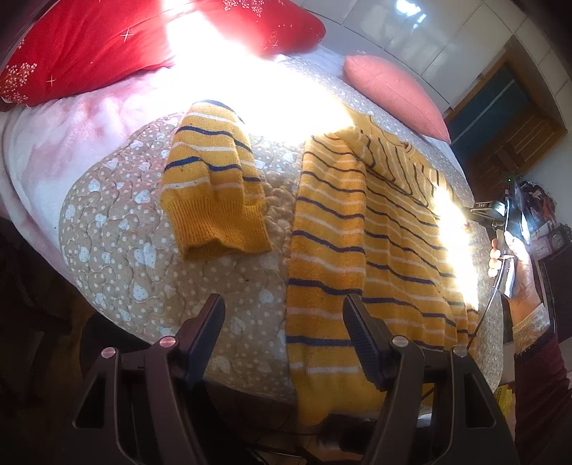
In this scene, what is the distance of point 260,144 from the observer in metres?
0.243

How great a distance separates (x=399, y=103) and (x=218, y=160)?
0.637m

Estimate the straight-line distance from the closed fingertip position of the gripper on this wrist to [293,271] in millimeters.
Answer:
43

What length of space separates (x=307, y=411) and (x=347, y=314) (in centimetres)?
10.8

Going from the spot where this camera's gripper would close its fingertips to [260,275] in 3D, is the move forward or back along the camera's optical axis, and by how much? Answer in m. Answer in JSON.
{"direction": "forward", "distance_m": 0.035}

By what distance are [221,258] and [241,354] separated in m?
0.075

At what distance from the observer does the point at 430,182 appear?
1.259 feet

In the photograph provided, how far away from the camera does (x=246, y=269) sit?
16.3 centimetres

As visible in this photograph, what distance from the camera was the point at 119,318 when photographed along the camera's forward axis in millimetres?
133

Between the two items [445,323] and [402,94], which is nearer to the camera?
[445,323]

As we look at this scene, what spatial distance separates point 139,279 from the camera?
135 millimetres

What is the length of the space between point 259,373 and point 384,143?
1.387ft

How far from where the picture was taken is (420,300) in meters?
0.216

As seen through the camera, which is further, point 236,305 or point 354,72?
point 354,72

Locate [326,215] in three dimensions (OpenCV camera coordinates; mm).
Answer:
(43, -25, 214)

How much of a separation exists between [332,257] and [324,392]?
0.382 ft

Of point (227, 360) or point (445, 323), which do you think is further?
point (445, 323)

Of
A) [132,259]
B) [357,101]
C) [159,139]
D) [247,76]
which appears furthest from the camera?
[357,101]

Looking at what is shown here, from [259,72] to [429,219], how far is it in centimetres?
43.7

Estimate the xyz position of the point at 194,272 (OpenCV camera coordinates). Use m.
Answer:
(-0.064, 0.024, 0.150)

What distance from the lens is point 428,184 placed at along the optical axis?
0.375 meters

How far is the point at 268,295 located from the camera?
16.3 cm

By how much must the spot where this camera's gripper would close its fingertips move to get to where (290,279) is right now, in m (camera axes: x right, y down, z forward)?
(0.005, -0.005, 0.038)

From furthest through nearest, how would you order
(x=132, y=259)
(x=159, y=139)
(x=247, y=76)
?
(x=247, y=76) → (x=159, y=139) → (x=132, y=259)

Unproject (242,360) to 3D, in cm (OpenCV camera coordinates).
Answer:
(-3.1, 9.1, 14.8)

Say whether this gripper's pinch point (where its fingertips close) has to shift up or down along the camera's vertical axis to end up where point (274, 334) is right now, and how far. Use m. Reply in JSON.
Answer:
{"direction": "down", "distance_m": 0.037}

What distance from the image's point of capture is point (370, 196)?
0.878 ft
